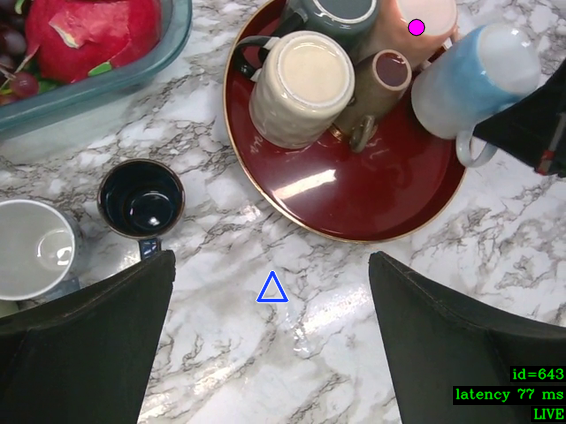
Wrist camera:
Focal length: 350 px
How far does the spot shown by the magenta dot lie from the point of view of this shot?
about 13.1 inches
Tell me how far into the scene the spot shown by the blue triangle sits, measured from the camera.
about 14.3 inches
